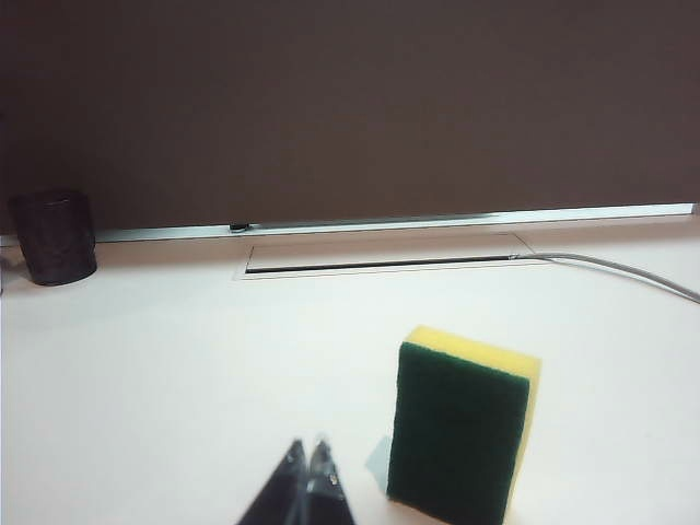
Query: Is the surface at (214, 266) at a shallower depth than the surface at (236, 461)?
Result: No
Query: Estimate the camera's range to the surface at (207, 18).
Result: Approx. 24.2 inches
Query: What depth does the camera see the surface at (137, 77) at?
Result: Approx. 25.3 inches
Query: Distance of the surface at (642, 59) from the lens?
Result: Approx. 26.3 inches
Query: How far is the surface at (244, 82) from me, looking through this camera?
Result: Approx. 25.7 inches
Query: how far is it the surface at (96, 376) to the surface at (207, 18)
Result: Approx. 17.4 inches
